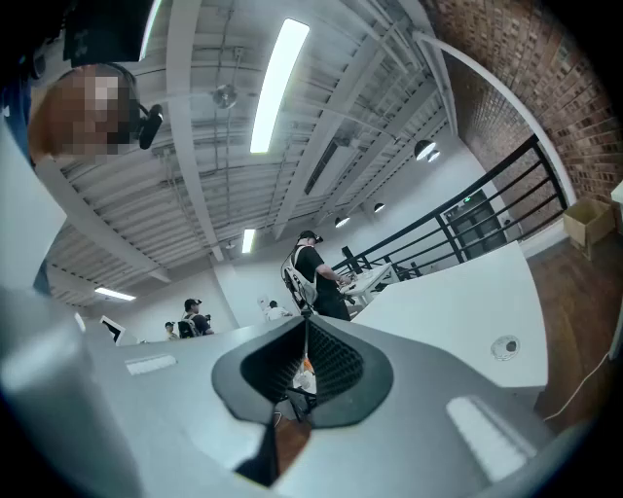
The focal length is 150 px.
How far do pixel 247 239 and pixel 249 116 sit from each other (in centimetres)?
226.2

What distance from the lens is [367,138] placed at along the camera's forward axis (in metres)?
2.695

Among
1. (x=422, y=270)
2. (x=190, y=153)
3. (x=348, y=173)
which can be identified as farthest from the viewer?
(x=422, y=270)

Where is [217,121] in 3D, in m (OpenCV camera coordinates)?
(-1.029, -1.375, 1.165)

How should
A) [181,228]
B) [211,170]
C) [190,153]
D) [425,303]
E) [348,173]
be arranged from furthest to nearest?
[348,173]
[181,228]
[211,170]
[190,153]
[425,303]

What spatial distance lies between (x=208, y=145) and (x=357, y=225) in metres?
5.519

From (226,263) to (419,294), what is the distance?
14.748ft

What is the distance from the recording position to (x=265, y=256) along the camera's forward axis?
14.484 feet

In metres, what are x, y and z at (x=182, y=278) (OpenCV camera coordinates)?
(-3.661, 0.937, 3.366)

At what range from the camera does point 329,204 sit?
469.0 centimetres

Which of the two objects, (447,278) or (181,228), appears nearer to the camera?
(447,278)

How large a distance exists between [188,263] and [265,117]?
14.446ft

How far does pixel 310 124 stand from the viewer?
72.11 inches

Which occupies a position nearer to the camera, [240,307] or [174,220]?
[174,220]

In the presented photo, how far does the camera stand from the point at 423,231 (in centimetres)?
438.3

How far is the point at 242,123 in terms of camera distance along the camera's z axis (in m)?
1.354

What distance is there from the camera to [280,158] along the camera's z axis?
2.209 m

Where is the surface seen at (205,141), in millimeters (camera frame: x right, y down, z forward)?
(-1235, -1228, 1295)

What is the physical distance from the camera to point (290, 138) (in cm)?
192.1

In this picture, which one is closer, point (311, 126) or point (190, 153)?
point (190, 153)

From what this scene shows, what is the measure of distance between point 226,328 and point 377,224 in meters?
6.642

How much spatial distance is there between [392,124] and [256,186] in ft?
10.172

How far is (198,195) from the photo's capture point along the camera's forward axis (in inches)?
62.72
